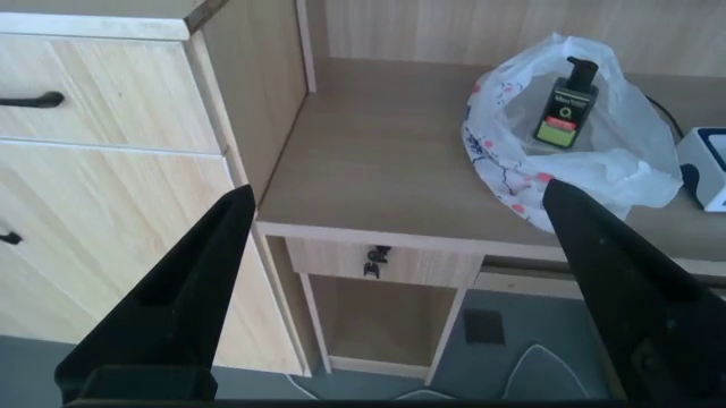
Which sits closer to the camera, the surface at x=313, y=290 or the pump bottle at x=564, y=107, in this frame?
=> pump bottle at x=564, y=107
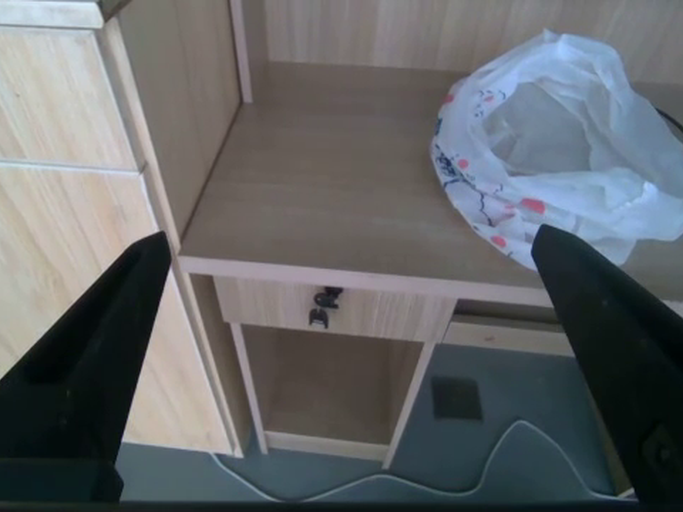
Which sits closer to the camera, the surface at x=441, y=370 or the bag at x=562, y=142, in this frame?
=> bag at x=562, y=142
